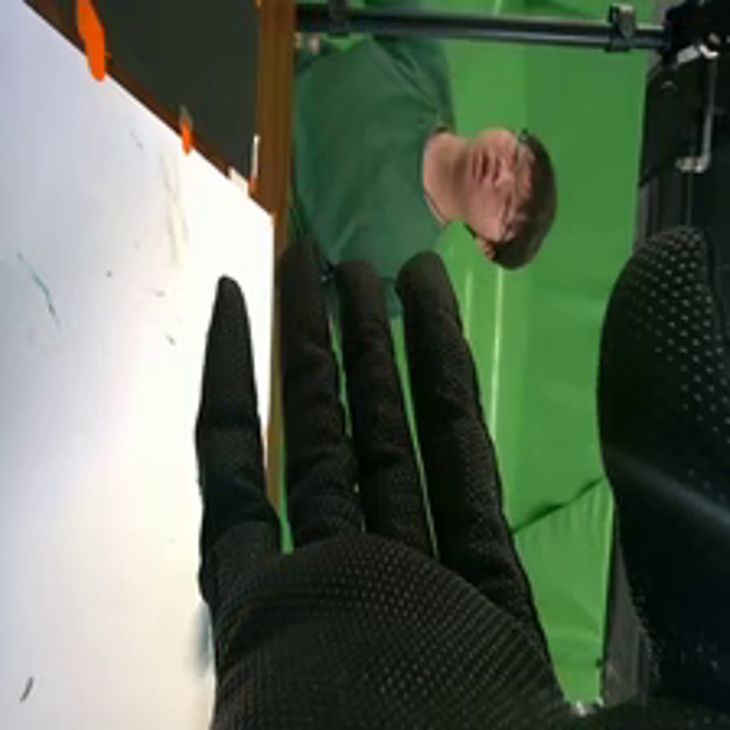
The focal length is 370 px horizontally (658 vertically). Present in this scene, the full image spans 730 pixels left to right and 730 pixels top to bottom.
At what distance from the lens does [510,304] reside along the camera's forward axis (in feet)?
5.152

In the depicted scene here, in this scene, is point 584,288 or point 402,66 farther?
point 584,288

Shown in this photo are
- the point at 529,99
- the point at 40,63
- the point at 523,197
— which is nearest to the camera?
the point at 40,63

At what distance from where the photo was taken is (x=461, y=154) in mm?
866

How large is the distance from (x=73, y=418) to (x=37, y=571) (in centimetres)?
4.3

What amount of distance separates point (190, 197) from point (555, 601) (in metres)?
1.632

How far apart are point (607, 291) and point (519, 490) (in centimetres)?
60.0

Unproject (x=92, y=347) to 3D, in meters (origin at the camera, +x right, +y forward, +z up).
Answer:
(-0.152, 0.201, 0.005)

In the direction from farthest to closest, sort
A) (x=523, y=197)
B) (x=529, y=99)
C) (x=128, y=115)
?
1. (x=529, y=99)
2. (x=523, y=197)
3. (x=128, y=115)

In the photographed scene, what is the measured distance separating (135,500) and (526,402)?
155.5 cm

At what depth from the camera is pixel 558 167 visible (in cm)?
149.1

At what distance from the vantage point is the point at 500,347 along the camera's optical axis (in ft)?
5.170

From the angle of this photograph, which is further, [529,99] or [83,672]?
[529,99]

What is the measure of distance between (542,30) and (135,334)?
52.1 centimetres

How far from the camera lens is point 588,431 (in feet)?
5.023

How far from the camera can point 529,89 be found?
4.755 ft

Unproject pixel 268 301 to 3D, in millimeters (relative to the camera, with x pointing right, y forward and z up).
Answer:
(-129, 478, 45)

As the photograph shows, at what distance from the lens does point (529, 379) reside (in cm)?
156.1

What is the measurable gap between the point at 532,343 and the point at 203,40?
151.9 cm

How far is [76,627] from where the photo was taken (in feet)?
0.648

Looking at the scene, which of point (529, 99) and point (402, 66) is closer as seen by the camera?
point (402, 66)

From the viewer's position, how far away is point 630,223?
1.520 m

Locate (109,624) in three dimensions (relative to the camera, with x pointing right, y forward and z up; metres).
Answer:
(-0.157, 0.221, -0.089)
